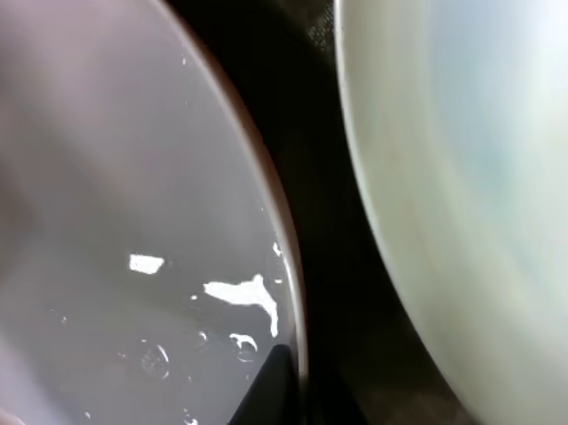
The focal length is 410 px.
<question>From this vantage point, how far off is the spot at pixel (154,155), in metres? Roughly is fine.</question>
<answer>Approximately 0.10 m.</answer>
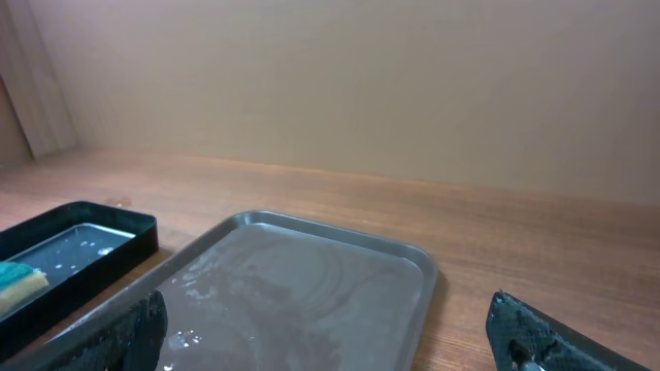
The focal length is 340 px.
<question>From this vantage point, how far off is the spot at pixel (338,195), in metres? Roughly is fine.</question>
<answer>Approximately 0.58 m.</answer>
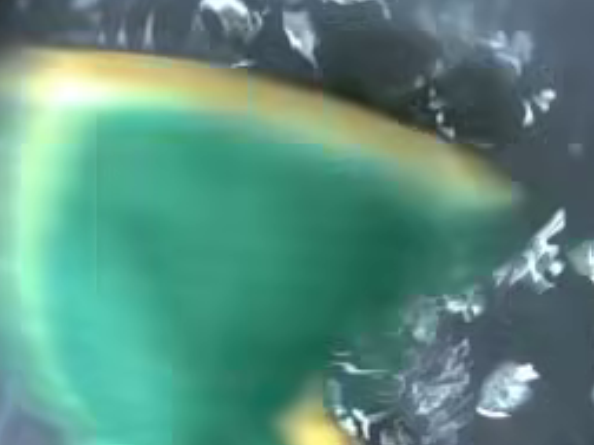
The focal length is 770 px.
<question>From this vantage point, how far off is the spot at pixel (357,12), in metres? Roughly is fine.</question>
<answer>Approximately 0.12 m.</answer>
